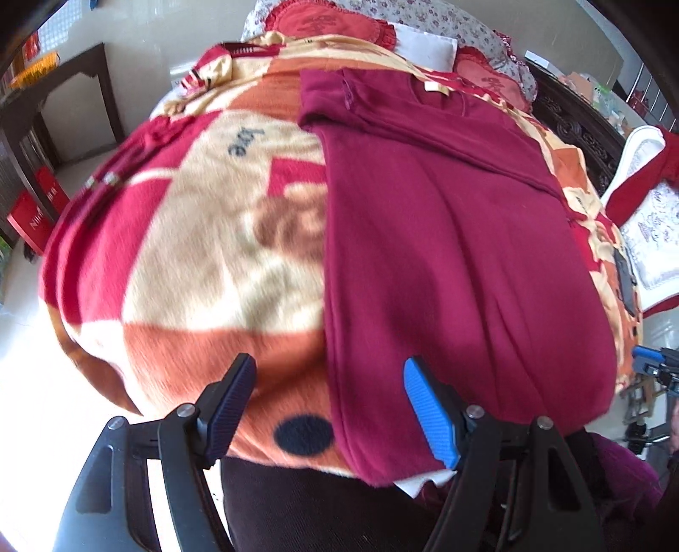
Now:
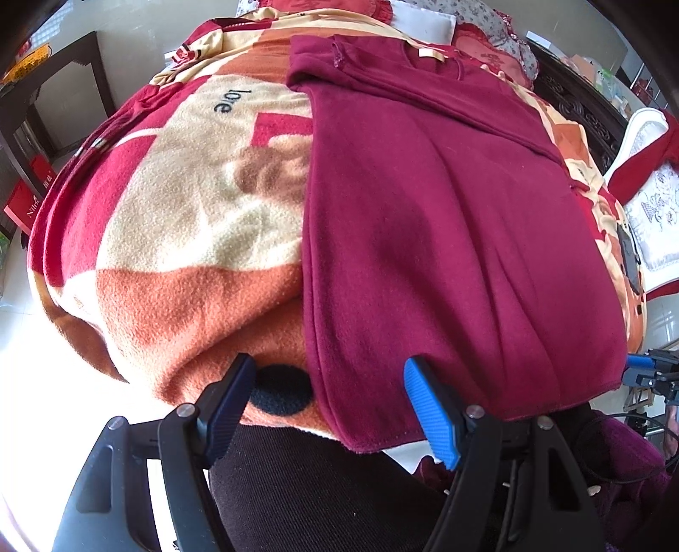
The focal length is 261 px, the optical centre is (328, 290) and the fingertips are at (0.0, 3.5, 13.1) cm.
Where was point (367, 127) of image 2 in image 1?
[378, 176]
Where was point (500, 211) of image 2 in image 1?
[501, 258]
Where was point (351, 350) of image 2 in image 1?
[368, 403]
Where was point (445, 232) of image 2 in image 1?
[450, 289]
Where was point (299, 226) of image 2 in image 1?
[319, 288]
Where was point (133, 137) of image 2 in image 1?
[148, 178]
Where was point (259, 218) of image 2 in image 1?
[282, 278]
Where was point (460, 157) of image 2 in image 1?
[465, 204]
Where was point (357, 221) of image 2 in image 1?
[372, 283]
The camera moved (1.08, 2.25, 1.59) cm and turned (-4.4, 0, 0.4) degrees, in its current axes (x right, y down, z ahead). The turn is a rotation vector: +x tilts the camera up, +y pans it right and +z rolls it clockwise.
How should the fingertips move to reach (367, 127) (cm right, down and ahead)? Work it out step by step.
In image 1: (378, 176)
Lens distortion: too large to triangulate
Estimated depth ≈ 19.0 cm
Right of the camera ≈ 3.3 cm
Down from the camera ≈ -14.0 cm
From the fingertips = (right, down, depth) - fingertips = (3.3, -14.0, 19.0) - (0.0, 3.5, 13.1) = (3.3, -17.5, 5.9) cm
Would the fingertips close on that exact spot? no
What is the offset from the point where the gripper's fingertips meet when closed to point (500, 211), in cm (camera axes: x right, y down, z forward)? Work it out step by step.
In image 1: (501, 258)
Lens distortion: too large to triangulate
Estimated depth ≈ 17.7 cm
Right of the camera ≈ 14.5 cm
Down from the camera ≈ -6.7 cm
From the fingertips = (right, down, depth) - fingertips = (14.5, -6.7, 17.7) - (0.0, 3.5, 13.1) = (14.5, -10.2, 4.6) cm
Would the fingertips close on that exact spot? no
